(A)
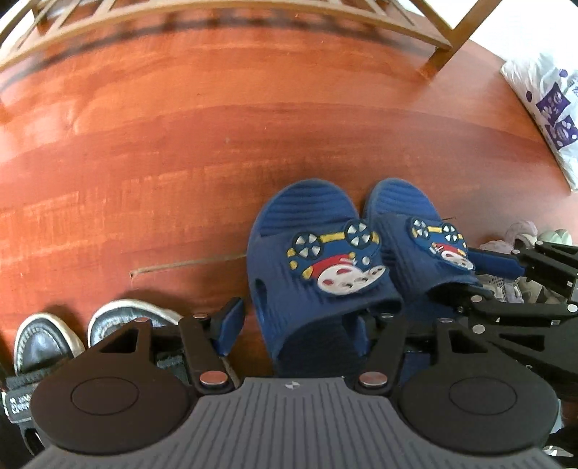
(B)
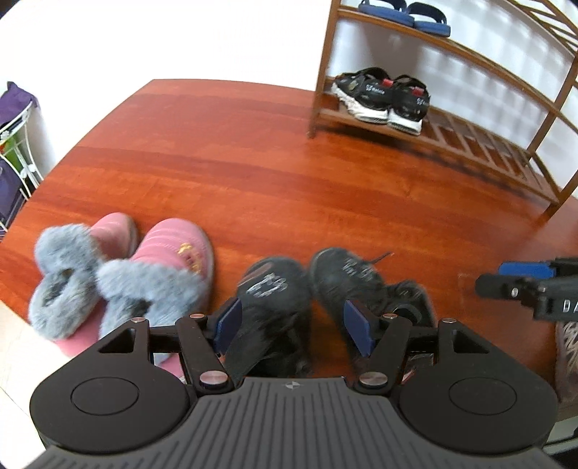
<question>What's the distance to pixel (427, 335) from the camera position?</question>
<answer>It's 8.9 centimeters away.</answer>
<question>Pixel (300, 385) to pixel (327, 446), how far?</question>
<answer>I'd say 2.2 centimeters.</answer>
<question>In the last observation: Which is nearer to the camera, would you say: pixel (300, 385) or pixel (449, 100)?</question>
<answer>Pixel (300, 385).</answer>
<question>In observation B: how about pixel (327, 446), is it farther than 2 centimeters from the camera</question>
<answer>yes</answer>
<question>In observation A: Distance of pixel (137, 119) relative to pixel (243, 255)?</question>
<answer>It's about 14.8 centimeters.</answer>
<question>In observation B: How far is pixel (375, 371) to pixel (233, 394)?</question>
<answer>roughly 3.9 centimeters</answer>
